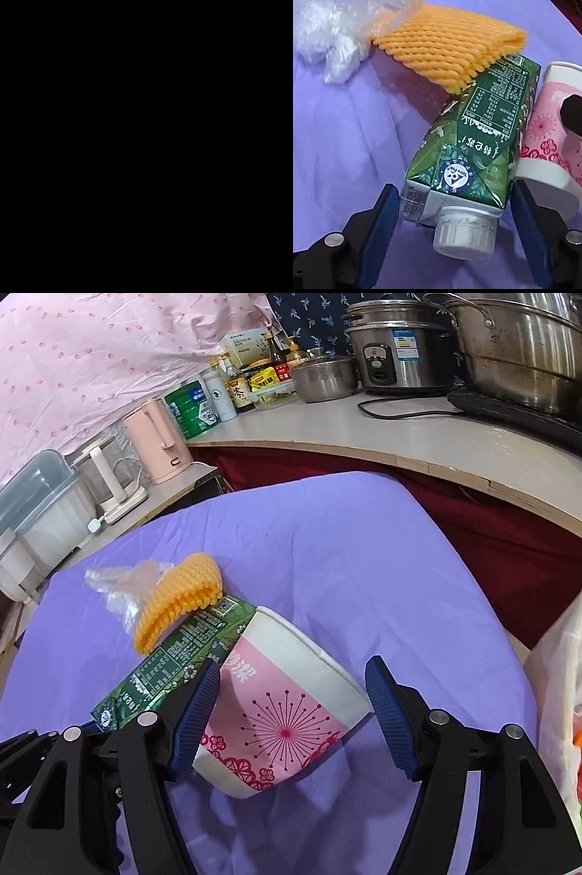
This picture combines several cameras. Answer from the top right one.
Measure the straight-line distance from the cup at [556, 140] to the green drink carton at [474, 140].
51 millimetres
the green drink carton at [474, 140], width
43 millimetres
